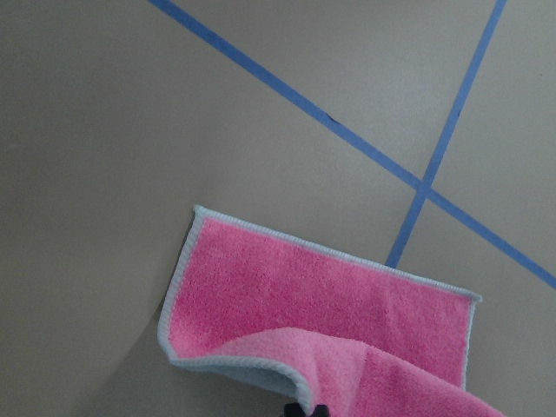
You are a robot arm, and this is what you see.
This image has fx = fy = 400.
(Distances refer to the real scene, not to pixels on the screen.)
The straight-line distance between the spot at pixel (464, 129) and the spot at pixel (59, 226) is 0.330m.
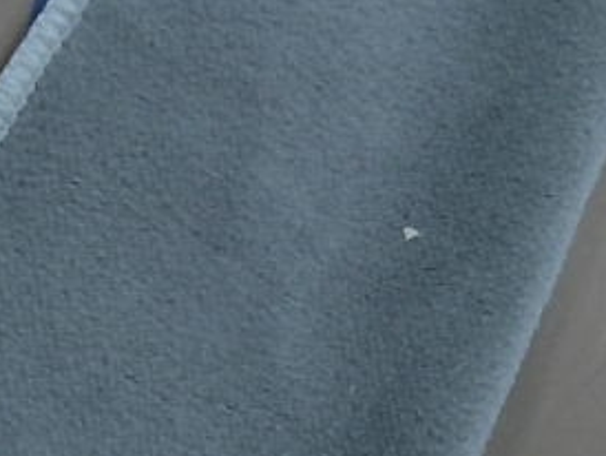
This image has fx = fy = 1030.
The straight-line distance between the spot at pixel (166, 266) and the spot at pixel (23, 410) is 0.038m.
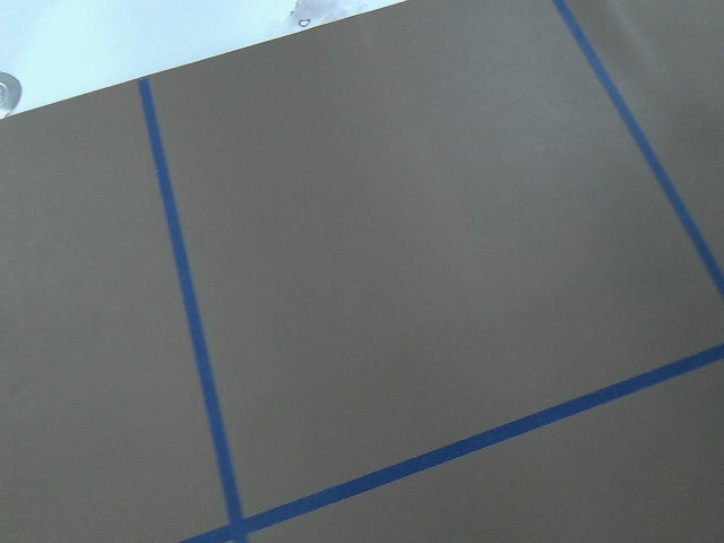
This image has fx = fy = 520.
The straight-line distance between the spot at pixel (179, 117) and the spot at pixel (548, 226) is 0.339m.
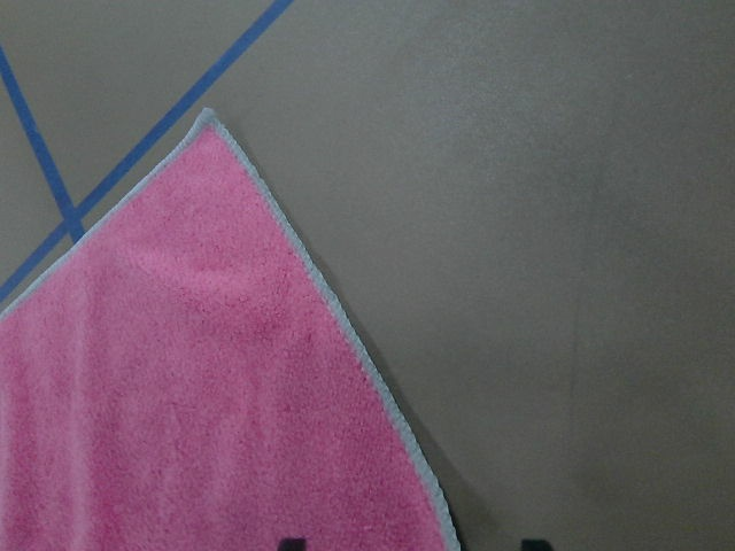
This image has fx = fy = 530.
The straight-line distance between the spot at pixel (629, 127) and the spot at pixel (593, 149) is 0.014m.
